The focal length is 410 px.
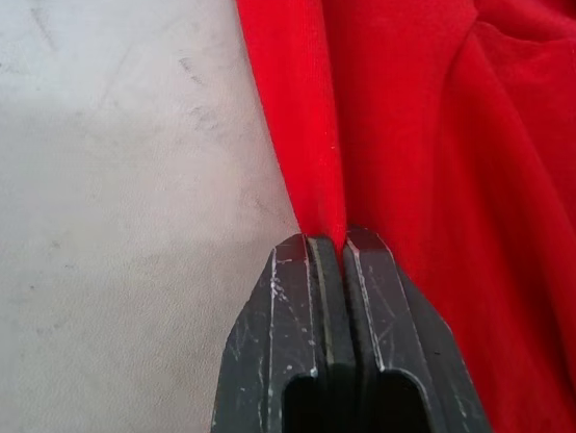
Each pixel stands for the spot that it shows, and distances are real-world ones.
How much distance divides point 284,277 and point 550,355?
74 millimetres

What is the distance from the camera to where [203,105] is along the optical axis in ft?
0.351

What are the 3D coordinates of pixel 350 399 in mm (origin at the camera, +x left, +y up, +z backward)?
(-9, -27, -60)

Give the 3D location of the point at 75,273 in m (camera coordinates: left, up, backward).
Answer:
(0.045, -0.012, -0.086)

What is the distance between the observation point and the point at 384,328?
0.061m

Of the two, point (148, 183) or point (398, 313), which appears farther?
point (148, 183)

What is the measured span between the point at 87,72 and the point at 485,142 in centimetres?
10.3

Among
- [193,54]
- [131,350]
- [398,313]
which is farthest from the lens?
[193,54]

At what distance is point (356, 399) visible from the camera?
60 millimetres

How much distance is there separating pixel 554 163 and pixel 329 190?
0.237 feet

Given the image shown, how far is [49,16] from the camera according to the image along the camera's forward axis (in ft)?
0.339

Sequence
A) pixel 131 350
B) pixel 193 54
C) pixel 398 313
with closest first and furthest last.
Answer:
pixel 398 313 < pixel 131 350 < pixel 193 54

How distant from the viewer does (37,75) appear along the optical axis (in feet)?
0.321

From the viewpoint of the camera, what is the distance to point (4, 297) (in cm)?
8.2

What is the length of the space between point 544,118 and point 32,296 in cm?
13.7

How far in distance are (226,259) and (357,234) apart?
0.032 metres

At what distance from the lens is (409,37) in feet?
0.359

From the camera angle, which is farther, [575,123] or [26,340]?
[575,123]

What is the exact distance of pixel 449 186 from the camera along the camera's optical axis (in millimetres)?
103

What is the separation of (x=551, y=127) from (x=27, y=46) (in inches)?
5.52

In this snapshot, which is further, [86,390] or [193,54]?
[193,54]

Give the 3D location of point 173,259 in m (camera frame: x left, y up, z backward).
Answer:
(0.026, -0.010, -0.092)

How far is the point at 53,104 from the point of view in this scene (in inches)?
3.79
